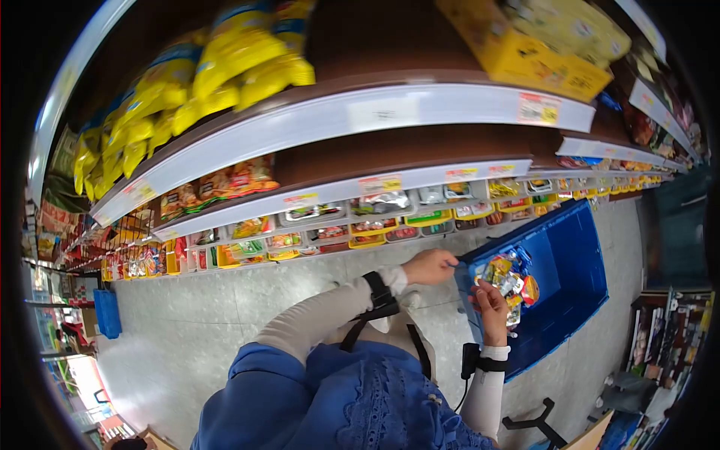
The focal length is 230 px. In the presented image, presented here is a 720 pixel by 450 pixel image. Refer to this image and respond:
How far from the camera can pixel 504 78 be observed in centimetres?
15.9

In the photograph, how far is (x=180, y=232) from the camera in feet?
1.325

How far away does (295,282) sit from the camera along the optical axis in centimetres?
133.1

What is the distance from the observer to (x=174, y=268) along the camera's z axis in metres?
1.125

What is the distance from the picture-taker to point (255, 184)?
0.341 meters

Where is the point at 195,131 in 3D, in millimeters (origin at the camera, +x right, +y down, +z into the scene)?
(-188, -108, 175)

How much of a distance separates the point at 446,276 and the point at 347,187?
23.4 cm

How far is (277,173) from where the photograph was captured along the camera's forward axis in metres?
0.385

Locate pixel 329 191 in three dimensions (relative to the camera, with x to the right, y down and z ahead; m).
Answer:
(-0.069, -0.070, 0.381)

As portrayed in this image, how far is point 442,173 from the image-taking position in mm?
381

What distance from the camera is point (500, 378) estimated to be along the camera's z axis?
32.2 cm

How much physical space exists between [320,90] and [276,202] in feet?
0.839

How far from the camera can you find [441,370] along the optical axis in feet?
3.901

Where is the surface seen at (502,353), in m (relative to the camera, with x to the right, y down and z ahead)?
(0.251, 0.230, 0.339)

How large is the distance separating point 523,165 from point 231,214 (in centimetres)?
58.6

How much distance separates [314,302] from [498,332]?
0.338 metres
